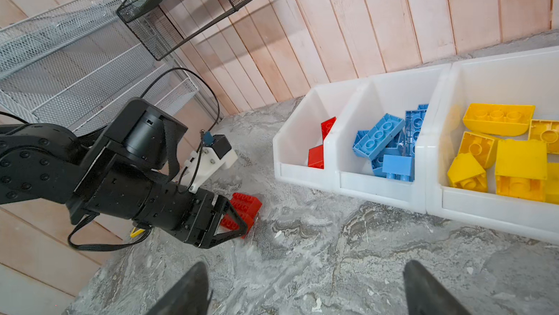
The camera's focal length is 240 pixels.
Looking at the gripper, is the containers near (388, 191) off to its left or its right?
right
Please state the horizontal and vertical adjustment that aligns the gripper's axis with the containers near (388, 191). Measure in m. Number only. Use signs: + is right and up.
(0.096, -0.089)
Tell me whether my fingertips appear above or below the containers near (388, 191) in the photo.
below
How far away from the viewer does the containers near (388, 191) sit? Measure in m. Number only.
0.275
